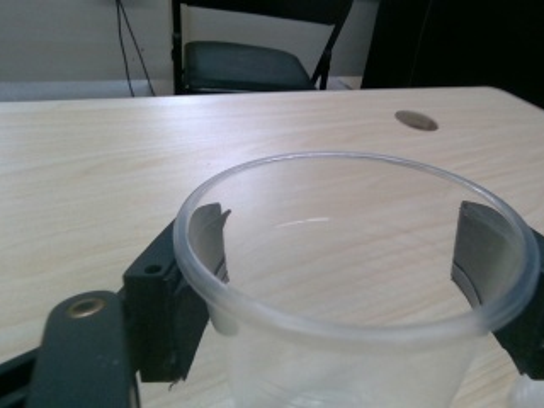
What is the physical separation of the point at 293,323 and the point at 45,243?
18.4cm

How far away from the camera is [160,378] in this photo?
0.249ft

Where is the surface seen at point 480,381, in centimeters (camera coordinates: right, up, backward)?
(9.6, -8.2, -16.2)

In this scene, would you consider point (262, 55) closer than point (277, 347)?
No

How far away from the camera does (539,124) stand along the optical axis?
440 millimetres

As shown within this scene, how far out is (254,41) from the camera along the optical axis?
1.370 m

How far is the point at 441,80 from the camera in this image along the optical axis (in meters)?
1.259

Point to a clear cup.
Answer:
(352,281)

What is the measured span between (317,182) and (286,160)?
0.054ft

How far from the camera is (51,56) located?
48.47 inches

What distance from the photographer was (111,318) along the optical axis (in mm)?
63

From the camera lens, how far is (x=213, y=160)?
27.9 centimetres

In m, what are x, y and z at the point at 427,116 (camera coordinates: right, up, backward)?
(0.179, 0.101, -0.410)

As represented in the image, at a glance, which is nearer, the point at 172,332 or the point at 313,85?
the point at 172,332

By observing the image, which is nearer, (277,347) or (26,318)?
(277,347)

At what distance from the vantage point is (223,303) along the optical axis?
0.064 m

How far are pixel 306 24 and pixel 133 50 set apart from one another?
626 mm
